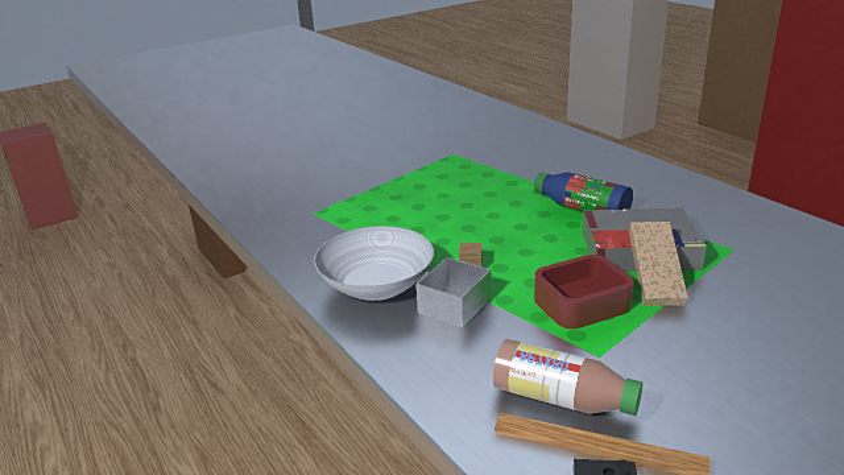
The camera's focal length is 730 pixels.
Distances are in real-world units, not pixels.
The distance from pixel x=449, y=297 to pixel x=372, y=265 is 15 cm.
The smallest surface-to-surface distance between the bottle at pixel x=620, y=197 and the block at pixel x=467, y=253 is 17 cm.
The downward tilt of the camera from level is 29 deg.
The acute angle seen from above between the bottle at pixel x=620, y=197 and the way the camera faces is 50 deg.
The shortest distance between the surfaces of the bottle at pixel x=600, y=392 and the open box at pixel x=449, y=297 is 8 cm.
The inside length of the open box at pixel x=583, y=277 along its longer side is 8 cm.
